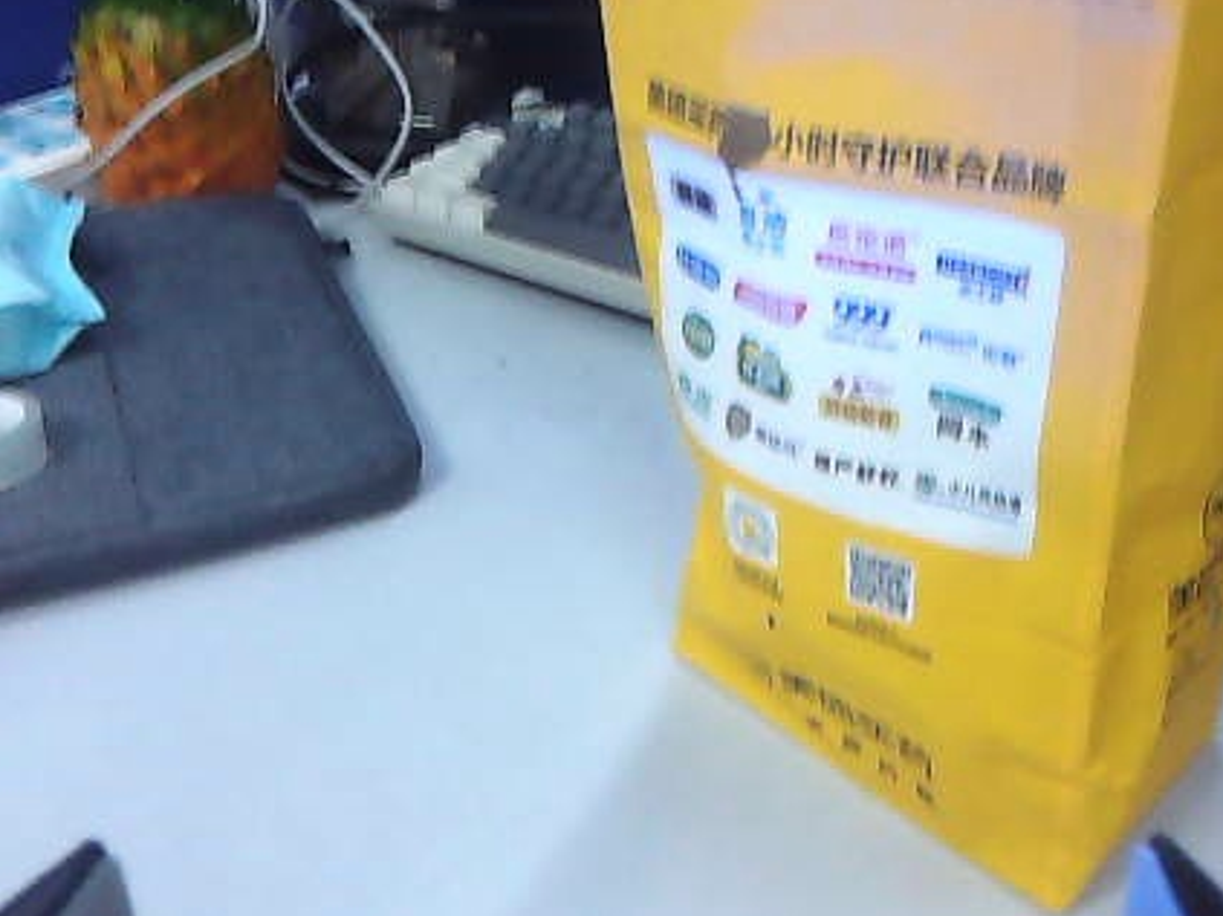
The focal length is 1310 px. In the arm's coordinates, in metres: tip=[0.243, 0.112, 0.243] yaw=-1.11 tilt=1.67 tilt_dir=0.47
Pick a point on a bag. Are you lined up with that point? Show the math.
Bag: at (990, 50)
Going straight down, the gripper lands: below the picture
Offset right in the picture: about 0.050 m
Offset up in the picture: about 0.192 m
Picture right, in the arm's axes = (cos(yaw), sin(yaw)) = (cos(-1.11), sin(-1.11)) = (0.445, -0.896)
Picture up, in the arm's axes = (-sin(yaw), cos(yaw)) = (0.896, 0.445)
Move = offset right * picture right + offset up * picture up = 0.050 * (0.445, -0.896) + 0.192 * (0.896, 0.445) = (0.194, 0.041) m
Target = tip + move = (0.243, 0.112) + (0.194, 0.041) = (0.437, 0.153) m
Distance to move = sqrt(0.194^2 + 0.041^2) = 0.198 m
Lined up (within 0.02 m)? 0.198 >= 0.02, so no
